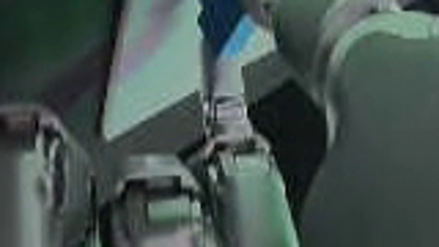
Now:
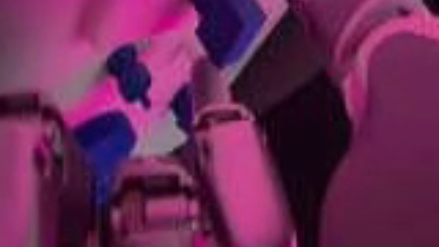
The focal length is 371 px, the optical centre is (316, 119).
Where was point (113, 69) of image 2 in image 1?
out of view
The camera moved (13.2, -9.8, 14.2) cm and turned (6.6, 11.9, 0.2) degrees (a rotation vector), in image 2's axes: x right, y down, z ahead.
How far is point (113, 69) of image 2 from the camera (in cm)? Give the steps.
In image 1: out of view, so can't triangulate
Depth ~ 13.4 cm
